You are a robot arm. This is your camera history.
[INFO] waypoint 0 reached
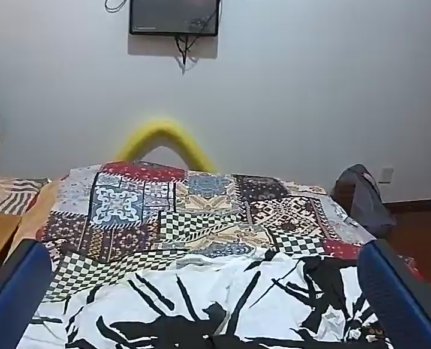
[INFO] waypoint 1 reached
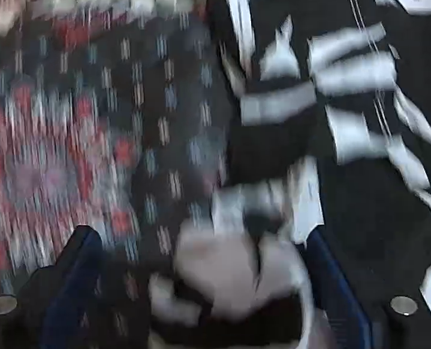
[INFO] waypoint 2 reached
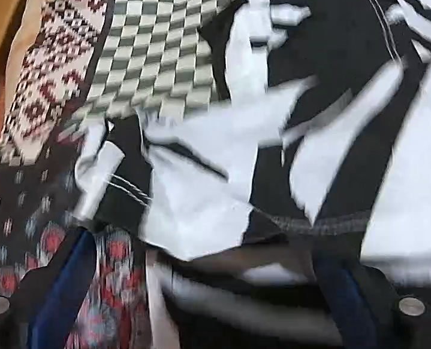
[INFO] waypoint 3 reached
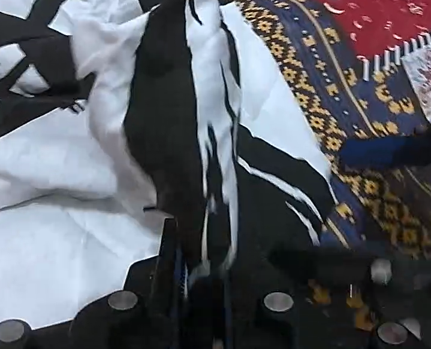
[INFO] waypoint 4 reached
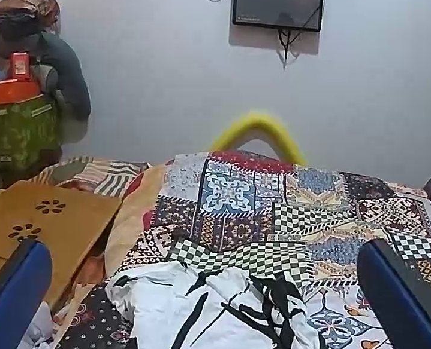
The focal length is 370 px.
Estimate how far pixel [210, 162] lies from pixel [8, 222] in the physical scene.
Around 0.55 m, point to point.

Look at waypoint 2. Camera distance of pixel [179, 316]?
Its depth is about 0.13 m.

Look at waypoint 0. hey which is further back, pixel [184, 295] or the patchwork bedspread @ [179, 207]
I think the patchwork bedspread @ [179, 207].

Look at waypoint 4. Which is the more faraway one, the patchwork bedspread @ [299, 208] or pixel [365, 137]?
Probably pixel [365, 137].

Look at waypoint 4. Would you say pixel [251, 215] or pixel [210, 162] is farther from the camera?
It's pixel [210, 162].

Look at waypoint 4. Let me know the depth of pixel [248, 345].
It's roughly 0.41 m from the lens.

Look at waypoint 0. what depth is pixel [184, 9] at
Roughly 1.50 m from the viewpoint.

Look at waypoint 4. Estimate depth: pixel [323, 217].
Close to 0.85 m.

